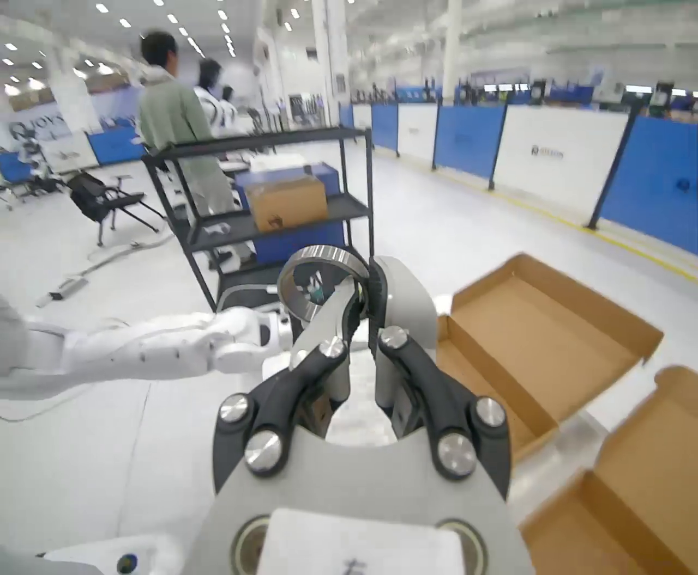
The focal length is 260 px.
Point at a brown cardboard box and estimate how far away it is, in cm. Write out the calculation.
Position in the image: (527, 338)
Edges: (487, 275), (590, 399)
Size in pixels = sqrt((590 - 487)**2 + (399 - 275)**2) = 161 px
Physical size ~ 32.1 cm
Depth = focal length * physical size / size in pixels = 260 * 32.1 / 161 = 51.8 cm
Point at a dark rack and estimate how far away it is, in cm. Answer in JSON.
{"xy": [345, 208], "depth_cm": 124.7}
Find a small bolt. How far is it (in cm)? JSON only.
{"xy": [456, 452], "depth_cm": 5.6}
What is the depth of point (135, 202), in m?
2.759
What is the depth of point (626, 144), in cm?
213.0
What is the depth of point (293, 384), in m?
0.075
